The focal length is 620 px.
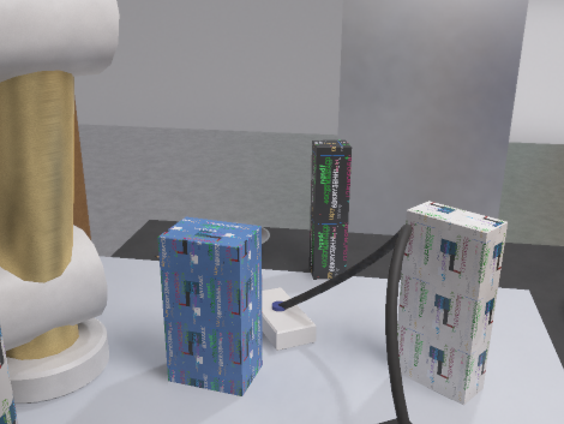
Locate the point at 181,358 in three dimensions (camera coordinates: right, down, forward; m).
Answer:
(-0.104, 0.152, 0.636)

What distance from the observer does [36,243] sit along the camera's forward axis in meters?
0.58

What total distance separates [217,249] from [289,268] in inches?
14.06

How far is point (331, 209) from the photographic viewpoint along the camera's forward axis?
2.804 ft

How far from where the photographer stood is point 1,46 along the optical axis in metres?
0.46

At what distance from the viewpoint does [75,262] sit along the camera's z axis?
0.63 meters

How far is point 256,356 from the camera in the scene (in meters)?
0.66

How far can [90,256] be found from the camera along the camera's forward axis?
2.098ft

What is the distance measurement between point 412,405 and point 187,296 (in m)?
0.25

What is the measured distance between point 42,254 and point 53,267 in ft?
0.07

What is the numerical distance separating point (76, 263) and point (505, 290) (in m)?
0.57

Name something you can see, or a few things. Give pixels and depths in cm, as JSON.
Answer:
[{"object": "box", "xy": [329, 208], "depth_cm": 85.4}]

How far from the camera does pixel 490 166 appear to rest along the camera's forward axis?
1.95 meters

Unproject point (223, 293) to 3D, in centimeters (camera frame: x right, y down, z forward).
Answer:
(-5.6, 7.9, 59.4)

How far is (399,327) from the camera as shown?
65.2cm
